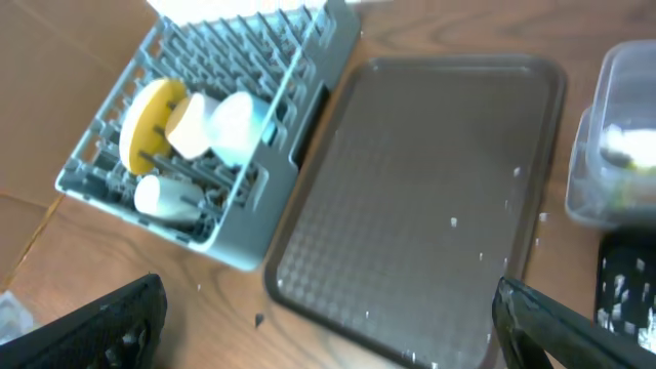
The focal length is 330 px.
**Question:** In which lateral direction, left or right, does the black tray @ (626, 287) sit relative to the gripper?
**Answer:** right

**Question:** Give the along-axis distance from the fingertip plane to the black tray @ (626, 287). Roughly is fine.
**Answer:** 16 cm

